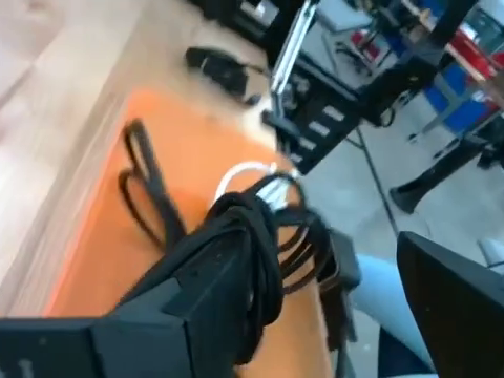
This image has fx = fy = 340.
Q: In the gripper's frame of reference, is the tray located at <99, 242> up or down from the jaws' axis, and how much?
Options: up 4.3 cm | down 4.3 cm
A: down 4.3 cm
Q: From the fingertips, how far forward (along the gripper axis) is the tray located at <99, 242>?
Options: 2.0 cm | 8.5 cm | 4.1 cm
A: 8.5 cm
